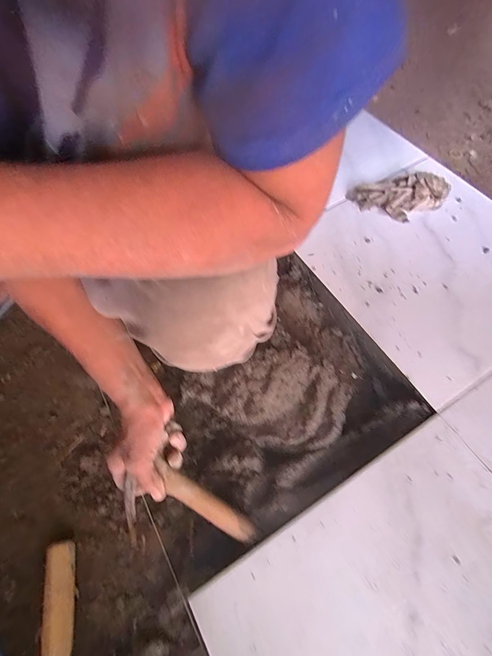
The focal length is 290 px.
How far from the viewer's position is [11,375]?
1.773 ft

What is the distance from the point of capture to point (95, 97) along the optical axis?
16.0cm

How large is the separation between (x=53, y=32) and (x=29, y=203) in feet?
0.230

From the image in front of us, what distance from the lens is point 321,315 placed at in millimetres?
540

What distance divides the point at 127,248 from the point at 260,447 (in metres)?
0.373

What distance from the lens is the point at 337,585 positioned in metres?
0.343

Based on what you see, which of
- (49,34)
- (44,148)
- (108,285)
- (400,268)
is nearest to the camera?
(49,34)

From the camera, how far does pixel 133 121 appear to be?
0.607 ft

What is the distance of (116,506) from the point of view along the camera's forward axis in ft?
1.435

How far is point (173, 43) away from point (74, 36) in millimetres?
47

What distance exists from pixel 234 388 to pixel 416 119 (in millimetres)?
893

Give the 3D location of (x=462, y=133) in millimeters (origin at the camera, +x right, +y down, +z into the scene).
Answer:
(538, -485, 734)

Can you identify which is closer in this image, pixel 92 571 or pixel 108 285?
pixel 108 285

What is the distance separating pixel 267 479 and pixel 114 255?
366 mm

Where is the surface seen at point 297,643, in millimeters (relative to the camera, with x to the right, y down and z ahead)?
(58, 354, 330)

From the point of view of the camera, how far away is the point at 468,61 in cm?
88.7

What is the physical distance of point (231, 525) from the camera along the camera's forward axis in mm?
369

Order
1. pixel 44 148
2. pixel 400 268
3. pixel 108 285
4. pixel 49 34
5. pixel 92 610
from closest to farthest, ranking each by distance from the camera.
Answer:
pixel 49 34 → pixel 44 148 → pixel 108 285 → pixel 92 610 → pixel 400 268

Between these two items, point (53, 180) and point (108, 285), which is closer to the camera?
point (53, 180)

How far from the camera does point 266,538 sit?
1.213 feet

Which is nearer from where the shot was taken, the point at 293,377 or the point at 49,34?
the point at 49,34

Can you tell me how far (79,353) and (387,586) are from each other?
44.7 cm

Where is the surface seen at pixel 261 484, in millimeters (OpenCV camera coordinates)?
(22, 216, 407)
